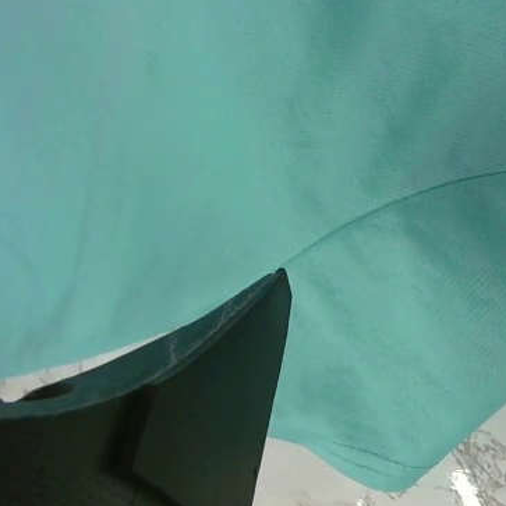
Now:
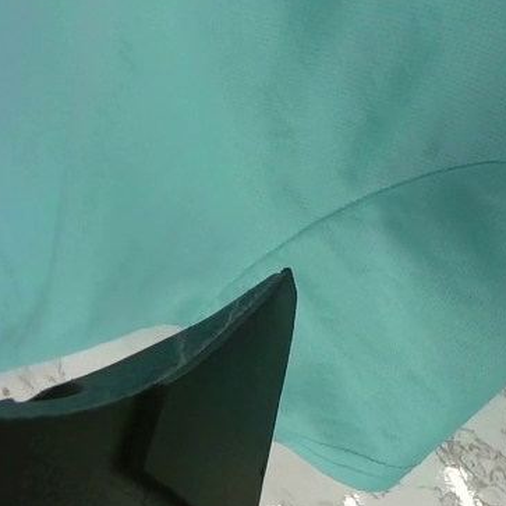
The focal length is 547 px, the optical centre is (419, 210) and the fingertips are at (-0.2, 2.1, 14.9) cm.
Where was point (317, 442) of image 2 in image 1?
[336, 443]
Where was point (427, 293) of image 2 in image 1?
[446, 298]
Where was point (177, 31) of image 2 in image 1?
[203, 45]
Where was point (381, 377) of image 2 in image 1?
[399, 379]
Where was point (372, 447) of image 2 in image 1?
[390, 448]
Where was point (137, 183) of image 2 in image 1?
[160, 190]
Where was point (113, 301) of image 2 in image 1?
[136, 306]
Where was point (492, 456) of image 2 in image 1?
out of view
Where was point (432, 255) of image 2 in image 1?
[451, 262]
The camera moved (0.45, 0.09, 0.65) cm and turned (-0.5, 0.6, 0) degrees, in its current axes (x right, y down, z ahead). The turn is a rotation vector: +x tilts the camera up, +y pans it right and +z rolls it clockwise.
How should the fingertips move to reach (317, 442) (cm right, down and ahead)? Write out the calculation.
Match in image 1: (336, 443)
Lens distortion: small
Without the rotation = (336, 443) rotated by (0.5, -0.6, 0) degrees = (330, 438)
Disparity in x = 330 - 317 = 13 px
Pixels from centre = 330 - 419 = -89 px
Depth = (focal length * move right - pixels from centre * move ahead) / disparity = (547 * 0.45 - (-89) * 0.65) / 13 = (246.15 - (-57.85)) / 13 = 304 / 13 = 23.4 cm
Right of the camera = (x - centre x) * depth / focal length = (317 - 419) * 23.4 / 547 = -4.4 cm
Down from the camera = (y - centre y) * depth / focal length = (442 - 210) * 23.4 / 547 = 9.9 cm
From the fingertips = (right, down, depth) - fingertips = (-4.4, 9.9, 23.4) - (-0.2, 2.1, 14.9) = (-4.2, 7.8, 8.5) cm
Between the fingers? no
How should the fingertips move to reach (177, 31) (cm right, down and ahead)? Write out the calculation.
Match in image 1: (203, 45)
Lens distortion: small
Without the rotation = (203, 45) rotated by (0.5, -0.6, 0) degrees = (196, 39)
Disparity in x = 196 - 177 = 19 px
Pixels from centre = 196 - 419 = -223 px
Depth = (focal length * move right - pixels from centre * move ahead) / disparity = (547 * 0.45 - (-223) * 0.65) / 19 = (246.15 - (-144.95)) / 19 = 391.1 / 19 = 20.6 cm
Right of the camera = (x - centre x) * depth / focal length = (177 - 419) * 20.6 / 547 = -9.1 cm
Down from the camera = (y - centre y) * depth / focal length = (31 - 210) * 20.6 / 547 = -6.7 cm
From the fingertips = (right, down, depth) - fingertips = (-9.1, -6.7, 20.6) - (-0.2, 2.1, 14.9) = (-8.9, -8.8, 5.7) cm
Between the fingers? no
